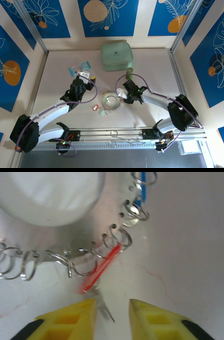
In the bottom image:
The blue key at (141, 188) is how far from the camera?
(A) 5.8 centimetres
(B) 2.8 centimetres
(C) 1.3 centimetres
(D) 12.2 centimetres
(D)
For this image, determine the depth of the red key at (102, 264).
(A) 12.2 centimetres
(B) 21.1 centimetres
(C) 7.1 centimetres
(A)
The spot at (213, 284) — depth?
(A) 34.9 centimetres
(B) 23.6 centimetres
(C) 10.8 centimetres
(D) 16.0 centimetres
(D)
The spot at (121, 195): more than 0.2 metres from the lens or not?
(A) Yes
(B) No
(B)
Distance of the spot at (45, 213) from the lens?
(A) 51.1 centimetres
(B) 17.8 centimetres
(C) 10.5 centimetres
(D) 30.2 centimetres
(C)
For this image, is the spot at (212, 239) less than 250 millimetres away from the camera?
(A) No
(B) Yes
(B)
